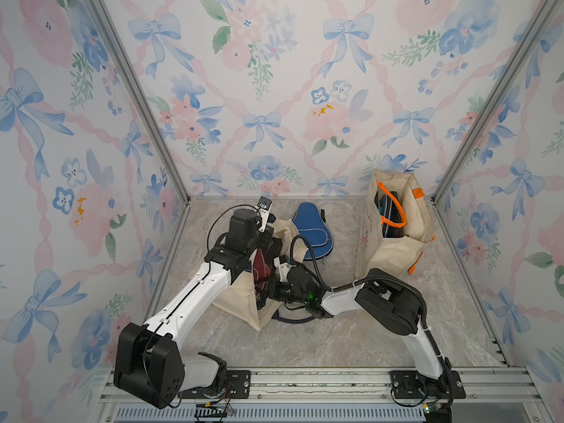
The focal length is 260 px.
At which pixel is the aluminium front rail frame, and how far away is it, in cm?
(264, 387), 76.5 cm
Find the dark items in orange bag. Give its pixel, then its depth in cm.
(388, 209), 93.2 cm
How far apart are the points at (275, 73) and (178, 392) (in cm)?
89.0
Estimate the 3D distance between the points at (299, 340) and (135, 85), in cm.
97.3
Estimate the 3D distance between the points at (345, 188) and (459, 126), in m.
0.49
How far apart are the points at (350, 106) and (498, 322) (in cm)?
90.6
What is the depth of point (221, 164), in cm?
113.0
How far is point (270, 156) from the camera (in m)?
1.09
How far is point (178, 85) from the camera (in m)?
0.87
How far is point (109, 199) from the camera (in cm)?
75.6
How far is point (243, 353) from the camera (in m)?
0.81
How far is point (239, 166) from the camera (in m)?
1.14
